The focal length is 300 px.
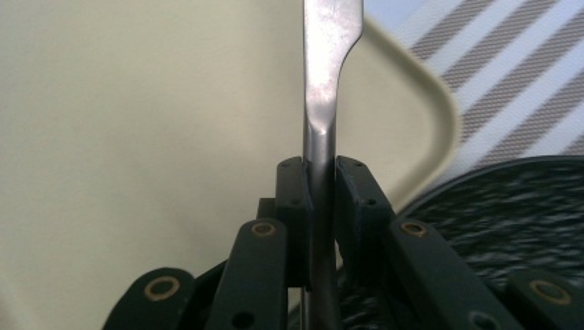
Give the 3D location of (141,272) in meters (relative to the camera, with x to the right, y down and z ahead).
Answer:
(-0.085, 0.061, 0.168)

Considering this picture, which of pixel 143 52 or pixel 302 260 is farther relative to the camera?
pixel 143 52

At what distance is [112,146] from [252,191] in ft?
0.304

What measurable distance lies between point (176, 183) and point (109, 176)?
4.4cm

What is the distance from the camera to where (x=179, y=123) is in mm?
176

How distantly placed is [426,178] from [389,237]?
8.4 centimetres

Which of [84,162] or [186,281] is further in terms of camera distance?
[84,162]

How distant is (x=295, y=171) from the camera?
0.302 ft

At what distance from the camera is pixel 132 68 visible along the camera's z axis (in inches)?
7.31

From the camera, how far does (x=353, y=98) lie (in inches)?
6.40

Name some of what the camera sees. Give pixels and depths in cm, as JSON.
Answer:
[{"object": "tray", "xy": [139, 103], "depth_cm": 18.2}, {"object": "dark round woven mat", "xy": [497, 206], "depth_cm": 13.0}, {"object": "knife", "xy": [328, 41], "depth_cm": 9.4}]

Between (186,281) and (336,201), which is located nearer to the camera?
(186,281)

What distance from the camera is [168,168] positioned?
0.570 feet

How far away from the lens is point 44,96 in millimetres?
192

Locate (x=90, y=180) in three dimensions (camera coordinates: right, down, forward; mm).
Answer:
(-122, 10, 180)

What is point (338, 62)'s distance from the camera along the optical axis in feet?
0.310

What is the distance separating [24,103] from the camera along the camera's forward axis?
194mm

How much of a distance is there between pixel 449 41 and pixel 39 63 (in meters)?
0.254
